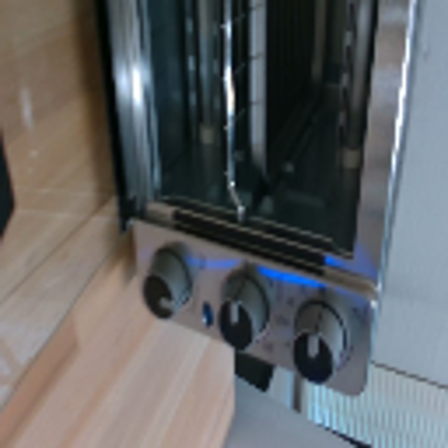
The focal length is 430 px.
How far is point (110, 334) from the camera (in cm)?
38.1
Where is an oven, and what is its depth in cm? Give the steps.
Location: (267, 232)
Endpoints: (120, 197), (390, 197)
Span in pixels = 390 - 120 = 270 px
Actual span ≈ 20.3 cm
Distance from the camera = focal length × actual span / span in pixels = 430 × 20.3 / 270 = 32.3 cm
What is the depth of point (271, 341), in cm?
33.7
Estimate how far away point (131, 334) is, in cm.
41.1
